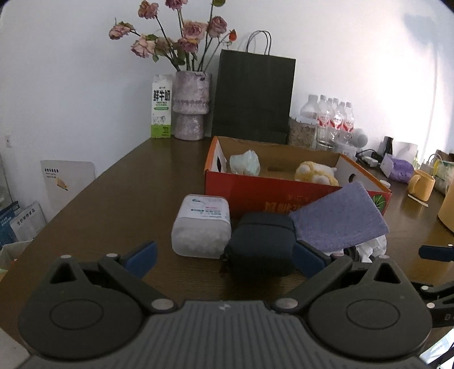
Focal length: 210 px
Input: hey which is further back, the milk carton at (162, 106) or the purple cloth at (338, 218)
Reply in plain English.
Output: Farther: the milk carton
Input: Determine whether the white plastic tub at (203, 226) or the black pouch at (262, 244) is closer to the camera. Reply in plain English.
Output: The black pouch is nearer the lens.
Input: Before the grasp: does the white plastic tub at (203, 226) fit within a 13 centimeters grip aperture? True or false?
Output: True
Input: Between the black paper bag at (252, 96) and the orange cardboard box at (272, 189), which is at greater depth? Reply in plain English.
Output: That's the black paper bag.
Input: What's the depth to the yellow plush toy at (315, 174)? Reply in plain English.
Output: The yellow plush toy at (315, 174) sits about 39.5 centimeters away.
